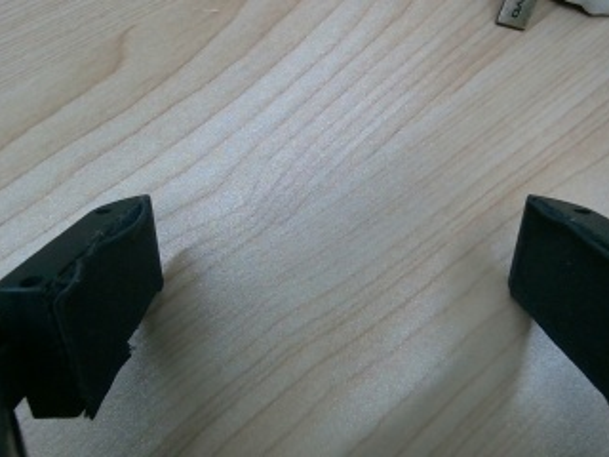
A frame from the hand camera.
Question: How far does the camera sit from point (332, 63)? Answer in a sentence.
Answer: I'd estimate 12.7 cm.

Question: quick q: point (309, 143) under 9 cm from the cam?
Answer: no

Question: Find the distance between point (263, 328) and the camera. Answer in a sentence.
Answer: The depth is 9.6 cm.

Question: Depth-wise, which is further back, point (269, 90) or point (516, 416)? Answer in a sentence.
Answer: Point (269, 90) is further.

